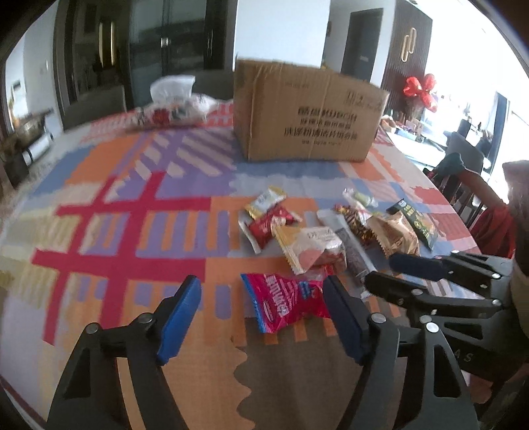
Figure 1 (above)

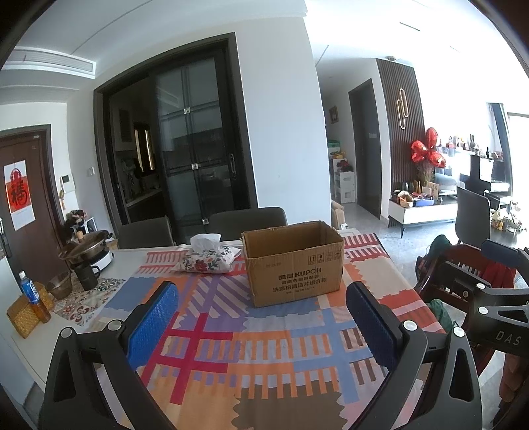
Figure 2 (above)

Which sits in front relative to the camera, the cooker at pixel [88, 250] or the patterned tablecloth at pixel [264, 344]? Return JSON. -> {"value": "patterned tablecloth"}
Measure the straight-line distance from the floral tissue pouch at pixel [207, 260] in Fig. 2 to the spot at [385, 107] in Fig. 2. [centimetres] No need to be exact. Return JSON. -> {"value_cm": 264}
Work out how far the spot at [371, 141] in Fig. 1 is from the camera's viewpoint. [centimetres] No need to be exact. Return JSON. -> {"value_cm": 30}
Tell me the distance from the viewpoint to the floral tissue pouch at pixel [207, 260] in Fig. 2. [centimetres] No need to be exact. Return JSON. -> {"value_cm": 64}
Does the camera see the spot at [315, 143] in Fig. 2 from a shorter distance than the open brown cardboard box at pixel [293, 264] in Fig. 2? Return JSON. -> {"value": false}
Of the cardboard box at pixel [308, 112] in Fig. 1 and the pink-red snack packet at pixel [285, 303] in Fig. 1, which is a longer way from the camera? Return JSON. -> {"value": "cardboard box"}
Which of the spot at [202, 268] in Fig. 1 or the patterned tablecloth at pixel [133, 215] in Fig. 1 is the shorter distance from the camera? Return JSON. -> {"value": "spot at [202, 268] in Fig. 1"}
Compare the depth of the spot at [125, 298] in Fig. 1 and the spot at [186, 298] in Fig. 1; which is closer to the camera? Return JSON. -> {"value": "spot at [186, 298] in Fig. 1"}
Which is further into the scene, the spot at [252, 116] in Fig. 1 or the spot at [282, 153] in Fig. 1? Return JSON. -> {"value": "spot at [282, 153] in Fig. 1"}
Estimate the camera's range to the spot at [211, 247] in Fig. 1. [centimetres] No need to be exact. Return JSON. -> {"value_cm": 19}
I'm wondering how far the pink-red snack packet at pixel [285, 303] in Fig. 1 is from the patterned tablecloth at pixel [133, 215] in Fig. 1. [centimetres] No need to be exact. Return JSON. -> {"value_cm": 20}
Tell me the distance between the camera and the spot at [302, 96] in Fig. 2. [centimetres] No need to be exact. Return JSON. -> {"value_cm": 131}
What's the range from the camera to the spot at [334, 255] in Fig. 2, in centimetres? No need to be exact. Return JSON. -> {"value_cm": 45}
